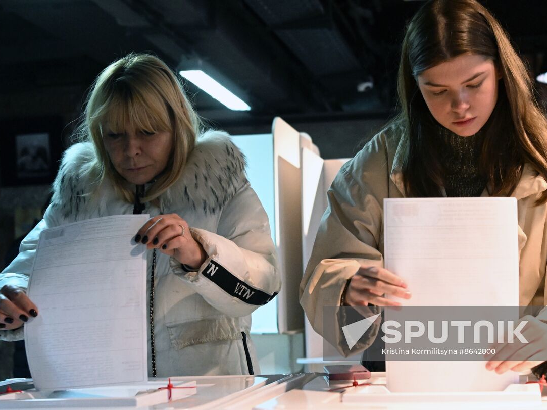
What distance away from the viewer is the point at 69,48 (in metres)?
6.67

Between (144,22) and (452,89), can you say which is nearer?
(452,89)

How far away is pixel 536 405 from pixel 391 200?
1.22ft

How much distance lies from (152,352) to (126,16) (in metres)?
3.03

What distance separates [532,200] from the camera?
1414 mm

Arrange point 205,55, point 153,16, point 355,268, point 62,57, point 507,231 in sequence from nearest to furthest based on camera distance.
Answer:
point 507,231, point 355,268, point 153,16, point 205,55, point 62,57

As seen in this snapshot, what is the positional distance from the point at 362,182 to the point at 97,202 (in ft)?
2.24

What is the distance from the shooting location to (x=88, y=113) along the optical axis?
1.90 metres

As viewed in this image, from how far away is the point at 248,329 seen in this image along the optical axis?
1.86m

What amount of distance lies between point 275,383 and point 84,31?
15.1ft

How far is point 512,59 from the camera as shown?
1456mm

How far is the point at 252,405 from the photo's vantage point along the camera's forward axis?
3.75 feet

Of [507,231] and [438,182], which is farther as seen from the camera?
[438,182]

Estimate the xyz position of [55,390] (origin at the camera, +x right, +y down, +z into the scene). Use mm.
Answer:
(-398, 339, 1356)

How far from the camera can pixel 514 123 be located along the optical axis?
1.46 meters

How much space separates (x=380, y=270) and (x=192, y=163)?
0.79m

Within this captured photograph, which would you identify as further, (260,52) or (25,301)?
(260,52)

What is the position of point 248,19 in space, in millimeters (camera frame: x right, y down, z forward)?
(-186, -1395, 5552)

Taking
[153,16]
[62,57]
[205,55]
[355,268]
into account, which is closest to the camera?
[355,268]

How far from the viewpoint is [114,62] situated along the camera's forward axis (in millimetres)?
1906

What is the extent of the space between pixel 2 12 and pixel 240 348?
16.7 feet

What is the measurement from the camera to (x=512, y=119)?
57.9 inches

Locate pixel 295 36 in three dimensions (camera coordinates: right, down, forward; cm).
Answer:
(16, -122, 529)
